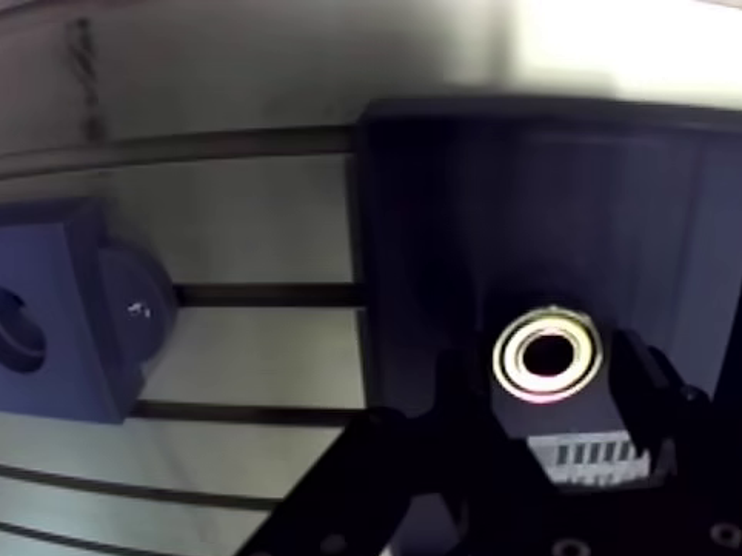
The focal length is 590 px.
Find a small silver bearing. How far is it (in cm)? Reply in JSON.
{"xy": [548, 355], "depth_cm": 18.0}
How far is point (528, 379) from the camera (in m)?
0.179
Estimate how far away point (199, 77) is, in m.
0.151
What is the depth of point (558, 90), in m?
0.156
